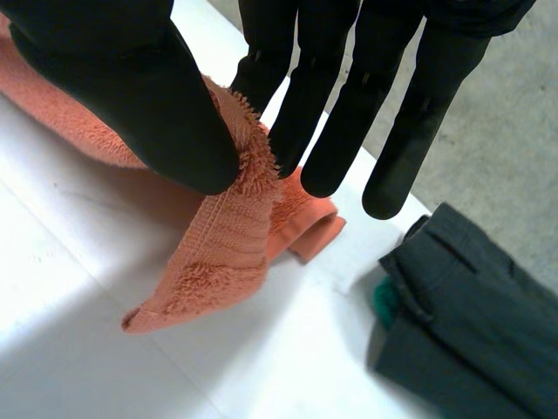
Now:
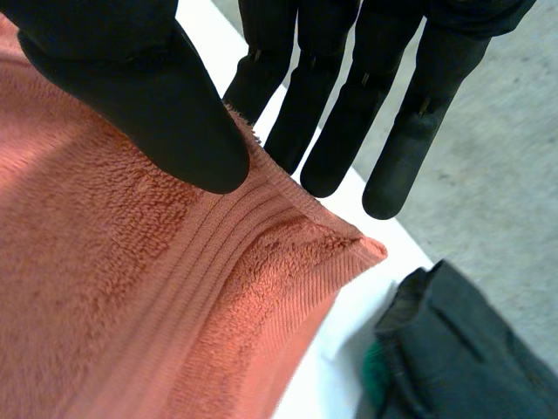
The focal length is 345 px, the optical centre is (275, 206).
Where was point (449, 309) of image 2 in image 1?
[445, 235]
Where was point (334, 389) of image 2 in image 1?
[349, 316]
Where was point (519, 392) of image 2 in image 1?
[510, 294]
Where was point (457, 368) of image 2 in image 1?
[451, 276]
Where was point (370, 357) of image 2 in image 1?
[379, 287]
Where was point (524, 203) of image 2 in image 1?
[523, 153]
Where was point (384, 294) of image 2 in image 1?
[393, 242]
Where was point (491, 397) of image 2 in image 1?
[484, 298]
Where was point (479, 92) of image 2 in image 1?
hidden
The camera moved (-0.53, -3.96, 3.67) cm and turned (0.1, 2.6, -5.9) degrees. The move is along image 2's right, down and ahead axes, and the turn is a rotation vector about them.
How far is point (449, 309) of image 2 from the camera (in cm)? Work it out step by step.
Match in image 1: (445, 235)
Lens distortion: small
Corrected for the turn = (445, 235) rotated by (-0.1, -2.6, 5.9) degrees = (422, 251)
Disparity in y = 251 - 309 = -58 px
Pixels from centre = 251 - 206 = 45 px
Depth = (focal length * move down - pixels from centre * move ahead) / disparity = (345 * (-3.96) - 45 * 3.67) / (-58) = (-1366.2 - 165.15) / (-58) = -1531.35 / (-58) = 26.4 cm
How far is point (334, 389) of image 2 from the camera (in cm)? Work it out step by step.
Match in image 1: (349, 316)
Lens distortion: small
Corrected for the turn = (349, 316) rotated by (-0.1, -2.6, 5.9) degrees = (321, 322)
Disparity in y = 322 - 389 = -67 px
Pixels from centre = 322 - 206 = 116 px
Depth = (focal length * move down - pixels from centre * move ahead) / disparity = (345 * (-3.96) - 116 * 3.67) / (-67) = (-1366.2 - 425.72) / (-67) = -1791.92 / (-67) = 26.7 cm
